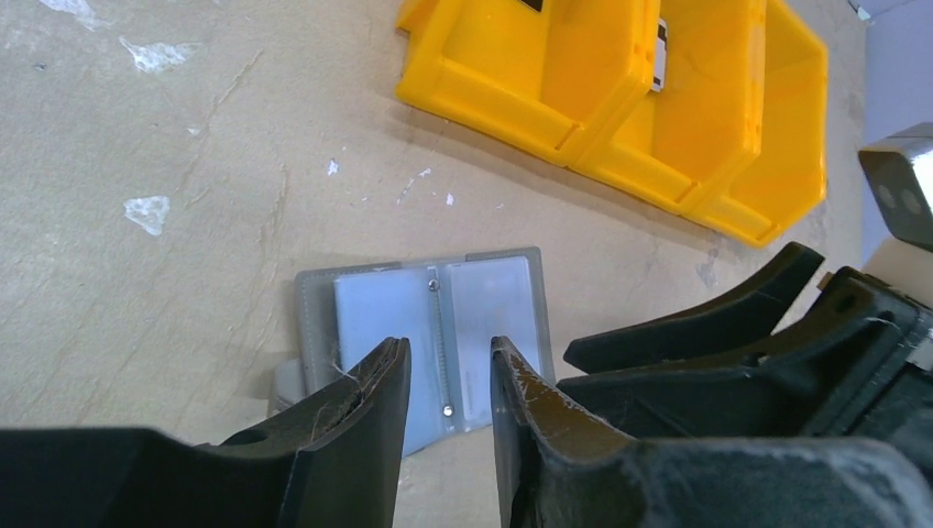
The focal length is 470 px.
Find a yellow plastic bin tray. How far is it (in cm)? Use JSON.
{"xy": [529, 68], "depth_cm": 32.1}
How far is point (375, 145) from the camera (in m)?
0.259
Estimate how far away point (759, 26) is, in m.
0.341
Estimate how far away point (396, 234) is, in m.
0.263
